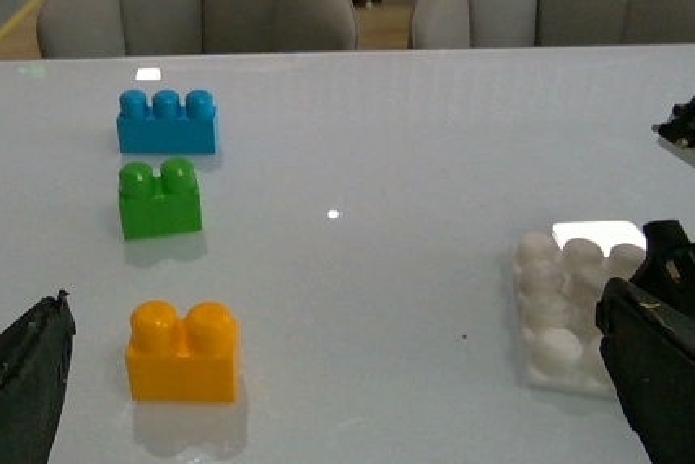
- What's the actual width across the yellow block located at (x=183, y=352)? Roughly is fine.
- Somewhere near 6 cm.
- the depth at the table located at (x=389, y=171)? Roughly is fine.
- Looks like 62 cm.
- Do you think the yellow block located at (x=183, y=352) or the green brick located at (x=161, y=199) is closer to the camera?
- The closer one is the yellow block.
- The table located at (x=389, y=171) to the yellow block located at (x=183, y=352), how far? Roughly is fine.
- I'd say 31 cm.
